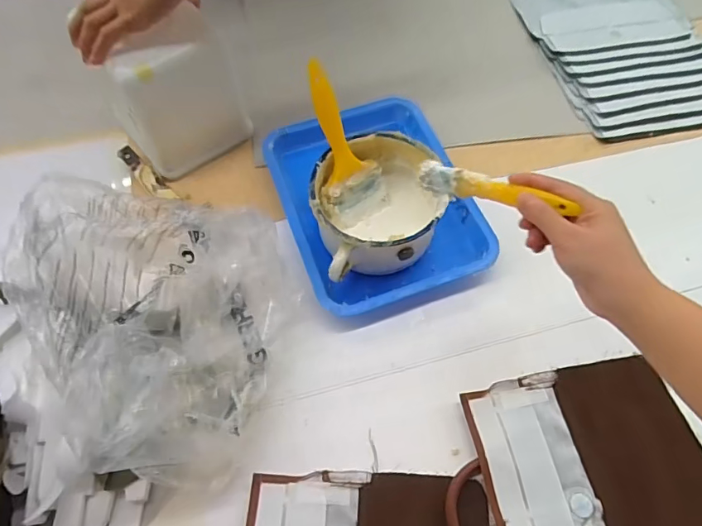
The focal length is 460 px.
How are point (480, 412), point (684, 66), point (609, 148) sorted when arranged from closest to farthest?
point (480, 412) < point (609, 148) < point (684, 66)

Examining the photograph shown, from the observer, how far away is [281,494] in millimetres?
428

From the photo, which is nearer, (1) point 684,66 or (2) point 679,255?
(2) point 679,255

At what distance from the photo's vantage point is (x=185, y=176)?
609 mm

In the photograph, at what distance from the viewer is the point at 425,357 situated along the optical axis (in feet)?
1.651

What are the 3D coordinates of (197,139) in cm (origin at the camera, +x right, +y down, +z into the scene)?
(-19.2, -15.4, 57.7)

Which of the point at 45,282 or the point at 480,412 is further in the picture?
the point at 480,412

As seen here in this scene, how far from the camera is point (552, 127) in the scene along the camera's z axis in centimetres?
68.6

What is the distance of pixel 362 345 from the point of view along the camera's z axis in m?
0.505

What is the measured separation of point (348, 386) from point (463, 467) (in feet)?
0.448

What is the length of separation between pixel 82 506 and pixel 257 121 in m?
0.641

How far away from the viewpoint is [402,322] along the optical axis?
1.689ft

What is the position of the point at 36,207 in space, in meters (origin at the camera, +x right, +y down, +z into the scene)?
(-0.299, -0.053, 0.439)

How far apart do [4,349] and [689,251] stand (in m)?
0.809

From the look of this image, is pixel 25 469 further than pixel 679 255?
No

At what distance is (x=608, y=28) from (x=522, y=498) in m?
0.726

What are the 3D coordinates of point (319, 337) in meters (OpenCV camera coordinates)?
(-0.034, 0.080, 0.501)

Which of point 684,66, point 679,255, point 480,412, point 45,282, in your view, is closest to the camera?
point 45,282

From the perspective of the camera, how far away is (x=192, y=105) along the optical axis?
21.28 inches

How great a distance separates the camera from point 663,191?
24.96 inches

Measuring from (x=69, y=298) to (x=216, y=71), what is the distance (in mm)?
295

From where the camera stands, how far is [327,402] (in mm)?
481

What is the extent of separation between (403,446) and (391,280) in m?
0.181
